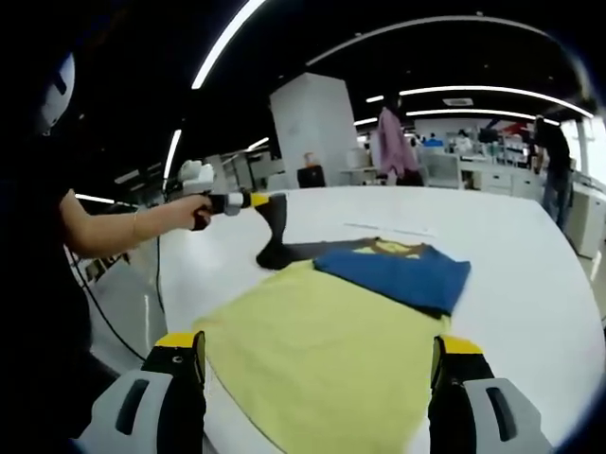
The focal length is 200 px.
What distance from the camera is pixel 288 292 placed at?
35.3cm

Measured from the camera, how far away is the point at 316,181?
9.443 feet

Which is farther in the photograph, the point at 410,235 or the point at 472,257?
the point at 410,235

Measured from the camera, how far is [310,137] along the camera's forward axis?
113.50 inches

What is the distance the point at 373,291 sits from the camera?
0.31 m

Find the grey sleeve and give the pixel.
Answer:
(275, 232)

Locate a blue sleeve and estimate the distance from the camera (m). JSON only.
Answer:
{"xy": [397, 273], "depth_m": 0.325}

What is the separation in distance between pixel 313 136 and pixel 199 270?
9.541 ft

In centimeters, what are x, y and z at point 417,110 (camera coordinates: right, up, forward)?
(303.6, 395.0, 441.0)

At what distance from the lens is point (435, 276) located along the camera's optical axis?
28.6 cm

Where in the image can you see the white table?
[530, 274]

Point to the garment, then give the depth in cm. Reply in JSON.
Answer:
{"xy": [322, 345], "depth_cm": 23.1}

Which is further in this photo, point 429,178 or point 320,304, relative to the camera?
point 429,178

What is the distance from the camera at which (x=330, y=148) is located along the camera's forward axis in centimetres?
296.6

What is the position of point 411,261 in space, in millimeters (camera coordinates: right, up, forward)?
(183, -34, 347)

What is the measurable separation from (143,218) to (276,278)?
288 mm

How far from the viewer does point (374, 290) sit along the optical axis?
307 millimetres

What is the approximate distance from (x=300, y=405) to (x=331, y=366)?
5.9cm

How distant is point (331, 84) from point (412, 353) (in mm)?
3980

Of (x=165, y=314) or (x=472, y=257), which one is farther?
(x=165, y=314)

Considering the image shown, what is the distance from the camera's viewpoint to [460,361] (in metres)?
0.06
